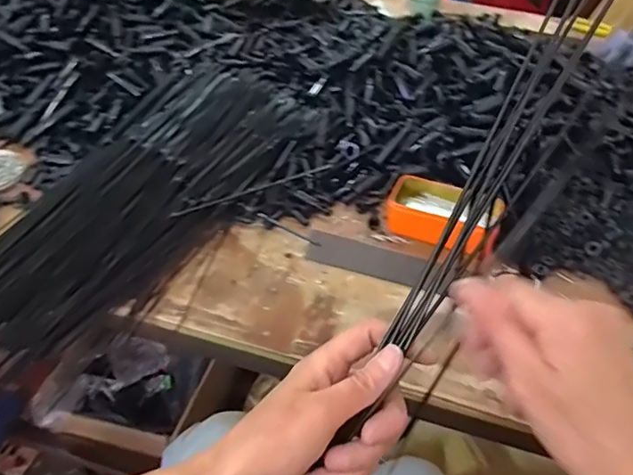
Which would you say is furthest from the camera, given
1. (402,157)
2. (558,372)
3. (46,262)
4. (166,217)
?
(402,157)

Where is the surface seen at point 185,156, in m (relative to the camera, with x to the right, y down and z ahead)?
(-0.175, -0.109, 0.731)

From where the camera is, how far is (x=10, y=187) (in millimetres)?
764

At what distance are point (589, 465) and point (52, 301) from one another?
550 mm

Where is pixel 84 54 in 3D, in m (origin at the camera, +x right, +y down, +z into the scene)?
(-0.380, -0.300, 0.906)

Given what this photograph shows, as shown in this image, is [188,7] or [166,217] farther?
[188,7]

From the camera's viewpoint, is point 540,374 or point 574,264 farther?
point 574,264

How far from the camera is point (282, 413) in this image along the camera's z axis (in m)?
0.289

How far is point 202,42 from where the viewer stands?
97.5 centimetres

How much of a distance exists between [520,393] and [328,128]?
0.571 metres

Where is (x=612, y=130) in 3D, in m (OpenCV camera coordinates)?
(0.426, -0.153, 0.742)

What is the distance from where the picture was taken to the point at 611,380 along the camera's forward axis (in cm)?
24.0

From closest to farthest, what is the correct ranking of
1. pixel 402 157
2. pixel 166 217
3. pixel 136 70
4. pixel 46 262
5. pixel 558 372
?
pixel 558 372 < pixel 46 262 < pixel 166 217 < pixel 402 157 < pixel 136 70

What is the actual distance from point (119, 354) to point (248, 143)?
658 millimetres

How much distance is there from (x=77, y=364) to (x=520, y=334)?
1057 millimetres

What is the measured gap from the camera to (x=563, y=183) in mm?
731

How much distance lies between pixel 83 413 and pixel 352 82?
0.835 m

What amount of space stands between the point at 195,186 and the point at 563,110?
539 millimetres

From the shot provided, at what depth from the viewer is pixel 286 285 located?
64.8cm

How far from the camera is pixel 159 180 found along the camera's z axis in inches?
27.78

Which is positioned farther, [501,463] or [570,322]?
[501,463]

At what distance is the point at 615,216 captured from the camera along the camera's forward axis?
2.309ft

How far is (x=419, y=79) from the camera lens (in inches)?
33.52
